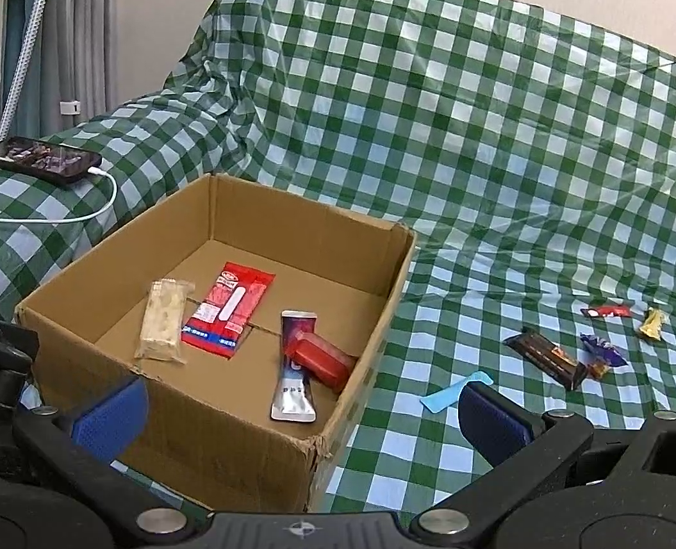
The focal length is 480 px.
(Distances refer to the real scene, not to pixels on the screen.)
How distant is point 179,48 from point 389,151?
1.990 feet

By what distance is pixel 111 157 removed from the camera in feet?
1.80

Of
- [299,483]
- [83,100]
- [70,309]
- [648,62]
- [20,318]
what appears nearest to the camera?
[299,483]

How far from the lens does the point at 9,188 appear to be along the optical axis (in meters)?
0.43

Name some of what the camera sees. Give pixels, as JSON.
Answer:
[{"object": "blue stick", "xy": [456, 390]}]

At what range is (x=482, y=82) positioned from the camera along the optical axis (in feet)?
2.44

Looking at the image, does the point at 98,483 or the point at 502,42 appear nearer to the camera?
the point at 98,483

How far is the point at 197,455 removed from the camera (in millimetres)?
323

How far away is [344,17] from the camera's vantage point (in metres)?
0.76

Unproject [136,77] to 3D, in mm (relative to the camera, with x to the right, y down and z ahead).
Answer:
(-511, -508, 1083)

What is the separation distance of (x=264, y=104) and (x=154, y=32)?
1.534 feet

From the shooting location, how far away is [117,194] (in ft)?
1.75

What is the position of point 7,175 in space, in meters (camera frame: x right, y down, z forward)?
(-0.371, -0.112, 0.441)

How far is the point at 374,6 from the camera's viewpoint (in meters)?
0.74

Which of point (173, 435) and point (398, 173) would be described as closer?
point (173, 435)

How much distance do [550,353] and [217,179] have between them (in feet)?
1.59

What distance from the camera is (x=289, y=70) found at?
801 millimetres

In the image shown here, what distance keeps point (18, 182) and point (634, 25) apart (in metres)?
1.06
